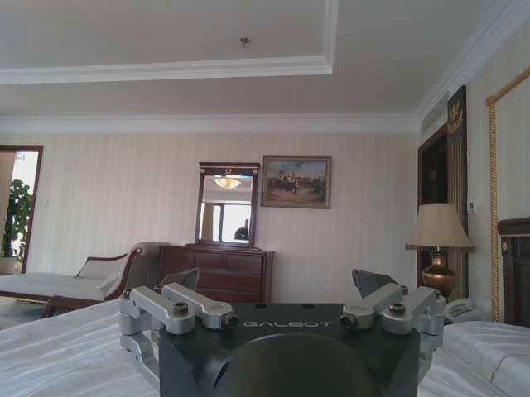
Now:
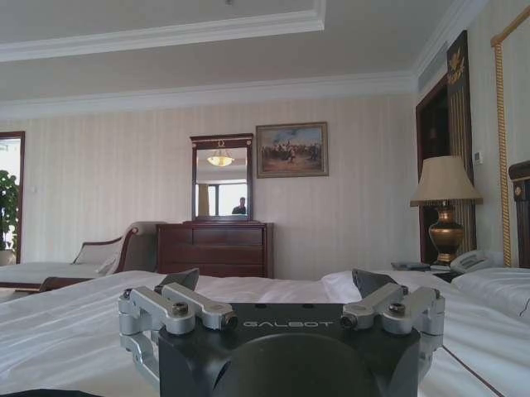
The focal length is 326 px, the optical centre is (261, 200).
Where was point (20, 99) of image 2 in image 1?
[42, 116]
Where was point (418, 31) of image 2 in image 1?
[422, 81]
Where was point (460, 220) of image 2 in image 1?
[453, 266]
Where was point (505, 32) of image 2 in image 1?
[498, 95]
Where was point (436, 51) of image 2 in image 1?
[438, 100]
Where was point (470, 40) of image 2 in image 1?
[469, 95]
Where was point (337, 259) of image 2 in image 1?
[334, 291]
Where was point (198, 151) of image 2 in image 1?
[206, 176]
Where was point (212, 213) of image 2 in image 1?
[215, 237]
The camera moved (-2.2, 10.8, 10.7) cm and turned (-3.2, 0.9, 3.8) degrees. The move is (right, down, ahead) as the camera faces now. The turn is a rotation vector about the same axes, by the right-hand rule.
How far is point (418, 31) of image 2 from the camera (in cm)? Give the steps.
In image 1: (422, 81)
Lens distortion: small
With the camera's turn undone = (422, 81) rotated by (3.2, -0.9, -3.8) degrees = (410, 50)
Disparity in y = 50 - 31 = 19 px
Pixels from centre = 50 - 200 = -150 px
Depth = (focal length * move down - pixels from centre * move ahead) / disparity = (326 * 10.8 - (-150) * 10.7) / 19 = (3520.8 - (-1605)) / 19 = 5125.8 / 19 = 269.8 cm
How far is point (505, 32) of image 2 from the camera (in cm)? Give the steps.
In image 1: (498, 95)
Lens distortion: small
With the camera's turn undone = (498, 95) rotated by (3.2, -0.9, -3.8) degrees = (487, 60)
Disparity in y = 60 - 32 = 28 px
Pixels from centre = 60 - 200 = -140 px
Depth = (focal length * move down - pixels from centre * move ahead) / disparity = (326 * 10.8 - (-140) * 10.7) / 28 = (3520.8 - (-1498)) / 28 = 5018.8 / 28 = 179.2 cm
